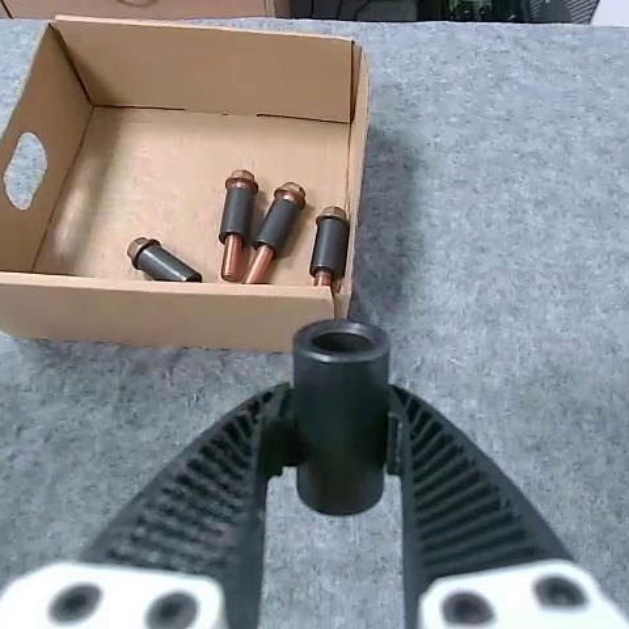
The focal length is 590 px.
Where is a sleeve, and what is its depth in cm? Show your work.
Position in the image: (340, 393)
Edge pixels: (340, 320), (340, 515)
Size in pixels = 515 - 320 = 195 px
True size ≈ 4.4 cm
Distance from the camera = focal length × true size / size in pixels = 590 × 4.4 / 195 = 13.3 cm
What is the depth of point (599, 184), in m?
0.38
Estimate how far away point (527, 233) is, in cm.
36.4
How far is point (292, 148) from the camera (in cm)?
39.7
